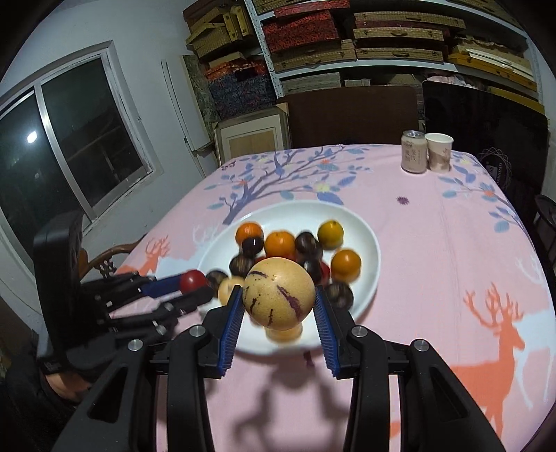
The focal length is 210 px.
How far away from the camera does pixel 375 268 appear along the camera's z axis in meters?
0.227

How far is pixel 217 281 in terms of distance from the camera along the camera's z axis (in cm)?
28.0

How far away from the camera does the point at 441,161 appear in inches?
14.45

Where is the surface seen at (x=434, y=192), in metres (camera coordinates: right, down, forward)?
(0.314, -0.090, 0.346)

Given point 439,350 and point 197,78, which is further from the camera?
point 197,78

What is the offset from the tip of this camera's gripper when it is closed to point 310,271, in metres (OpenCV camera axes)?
(0.032, 0.001, 0.100)

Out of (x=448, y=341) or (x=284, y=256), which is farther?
(x=284, y=256)

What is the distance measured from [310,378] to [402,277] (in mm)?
169

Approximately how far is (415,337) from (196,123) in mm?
1808

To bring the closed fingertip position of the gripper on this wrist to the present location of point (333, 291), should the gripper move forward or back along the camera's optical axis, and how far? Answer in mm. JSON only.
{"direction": "forward", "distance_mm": 97}

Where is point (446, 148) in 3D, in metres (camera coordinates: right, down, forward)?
(0.374, -0.197, 0.340)

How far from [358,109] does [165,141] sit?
131.1 centimetres

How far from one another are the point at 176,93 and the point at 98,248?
1.206 meters

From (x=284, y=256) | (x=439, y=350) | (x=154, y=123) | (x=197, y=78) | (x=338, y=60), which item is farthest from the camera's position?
(x=197, y=78)

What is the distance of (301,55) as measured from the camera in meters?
0.952

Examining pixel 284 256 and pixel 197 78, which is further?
pixel 197 78

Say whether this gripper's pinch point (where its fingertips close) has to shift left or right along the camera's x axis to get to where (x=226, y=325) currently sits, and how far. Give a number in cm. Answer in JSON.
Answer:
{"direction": "left", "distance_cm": 2.3}

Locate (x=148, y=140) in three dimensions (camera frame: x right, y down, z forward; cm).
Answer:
(-90.5, -65.9, 115.8)

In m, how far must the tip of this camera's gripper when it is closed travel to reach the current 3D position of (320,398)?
0.136

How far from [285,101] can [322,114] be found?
0.879 feet

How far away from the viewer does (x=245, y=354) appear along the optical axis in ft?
0.738

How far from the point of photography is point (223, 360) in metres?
0.065

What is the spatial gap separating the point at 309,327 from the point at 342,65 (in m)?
1.359

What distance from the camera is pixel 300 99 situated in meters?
1.172

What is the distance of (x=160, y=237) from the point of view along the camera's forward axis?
0.456 metres

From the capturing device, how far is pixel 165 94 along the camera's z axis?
1.127m

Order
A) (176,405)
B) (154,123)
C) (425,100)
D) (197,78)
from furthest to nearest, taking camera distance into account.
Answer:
(197,78)
(154,123)
(425,100)
(176,405)
